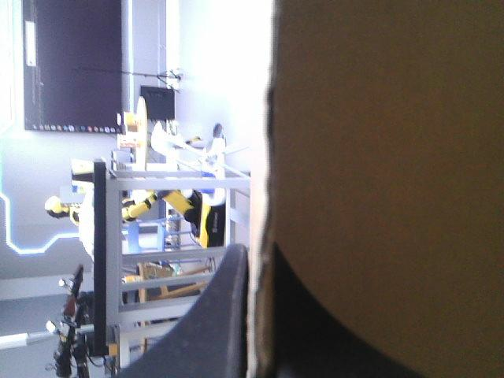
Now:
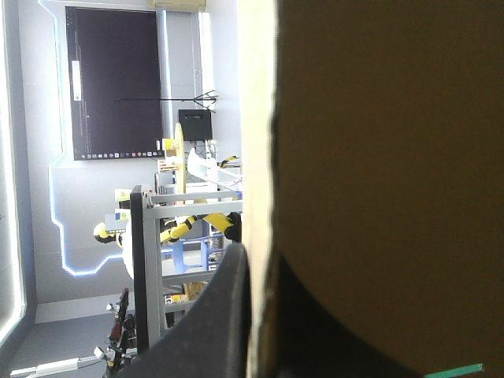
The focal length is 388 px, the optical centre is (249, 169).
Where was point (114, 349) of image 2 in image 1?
[68, 323]
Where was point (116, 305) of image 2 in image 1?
[69, 281]
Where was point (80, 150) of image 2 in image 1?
[32, 119]
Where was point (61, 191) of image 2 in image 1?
[9, 163]
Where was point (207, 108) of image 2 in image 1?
[170, 86]
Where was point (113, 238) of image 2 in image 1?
[67, 213]
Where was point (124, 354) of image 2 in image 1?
[77, 330]
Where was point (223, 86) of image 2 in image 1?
[188, 65]
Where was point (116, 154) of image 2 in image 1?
[71, 127]
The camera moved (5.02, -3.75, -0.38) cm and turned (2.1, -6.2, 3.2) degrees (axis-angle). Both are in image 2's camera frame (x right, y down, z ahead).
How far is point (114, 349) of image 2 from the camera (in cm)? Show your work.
Same point in image 1: (68, 323)
Lens distortion: small
Without the rotation = (68, 323) rotated by (-2.1, 6.2, -3.2) degrees = (123, 341)
Shift in x = 123 − 114 = 9 px, too small to triangulate
Estimated depth ≈ 202.8 cm
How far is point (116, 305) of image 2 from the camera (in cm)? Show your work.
Same point in image 1: (69, 281)
Lens distortion: small
Without the rotation = (69, 281) rotated by (-2.1, 6.2, -3.2) degrees = (123, 300)
Shift in x = 123 − 116 = 7 px, too small to triangulate
Estimated depth ≈ 275.8 cm
